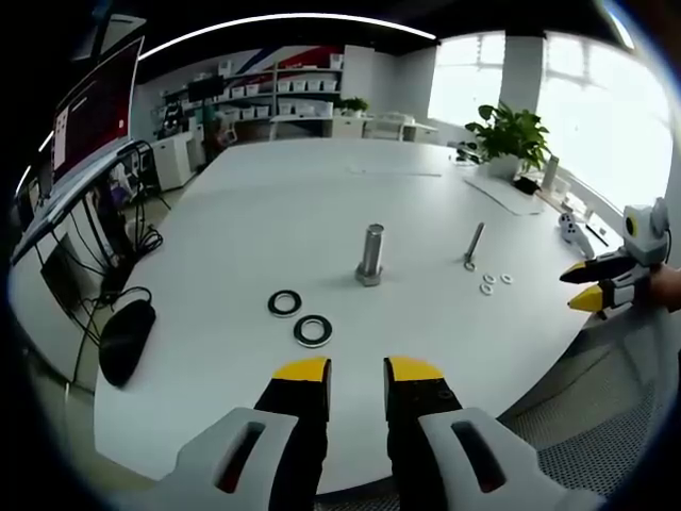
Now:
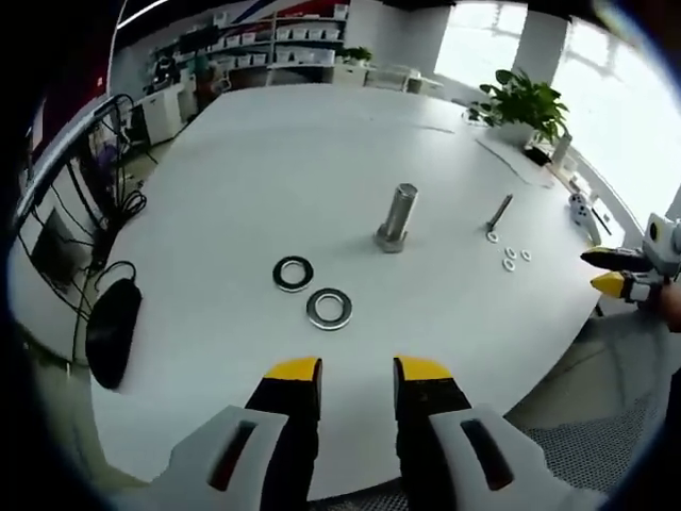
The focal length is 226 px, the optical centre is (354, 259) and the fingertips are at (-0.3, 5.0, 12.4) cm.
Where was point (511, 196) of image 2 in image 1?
[483, 223]
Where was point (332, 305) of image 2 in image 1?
[315, 328]
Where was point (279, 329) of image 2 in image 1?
[270, 346]
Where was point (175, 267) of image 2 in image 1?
[184, 296]
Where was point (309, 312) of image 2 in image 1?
[295, 334]
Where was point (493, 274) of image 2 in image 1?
[471, 299]
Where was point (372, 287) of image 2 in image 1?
[353, 315]
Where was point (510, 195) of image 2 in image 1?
[482, 222]
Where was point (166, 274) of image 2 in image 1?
[177, 301]
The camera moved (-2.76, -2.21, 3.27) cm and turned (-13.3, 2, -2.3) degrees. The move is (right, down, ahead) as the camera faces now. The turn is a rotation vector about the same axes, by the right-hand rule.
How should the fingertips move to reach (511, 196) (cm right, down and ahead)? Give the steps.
Same point in image 1: (483, 223)
Lens distortion: too large to triangulate
Estimated depth ≈ 22.6 cm
Right of the camera ≈ 19.8 cm
Down from the camera ≈ -7.9 cm
From the fingertips = (right, down, depth) − fingertips = (19.8, -7.9, 22.6) − (-0.3, 5.0, 12.4) = (20.1, -12.9, 10.2) cm
Between the fingers? no
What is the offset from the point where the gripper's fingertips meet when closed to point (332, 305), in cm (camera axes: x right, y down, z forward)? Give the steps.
Same point in image 1: (315, 328)
Lens distortion: too large to triangulate
Estimated depth ≈ 18.0 cm
Right of the camera = (x − centre x) × depth / focal length = (332 − 354) × 18.0 / 226 = -1.8 cm
Down from the camera = (y − centre y) × depth / focal length = (305 − 259) × 18.0 / 226 = 3.7 cm
From the fingertips = (right, down, depth) − fingertips = (-1.8, 3.7, 18.0) − (-0.3, 5.0, 12.4) = (-1.5, -1.3, 5.6) cm
Between the fingers? no
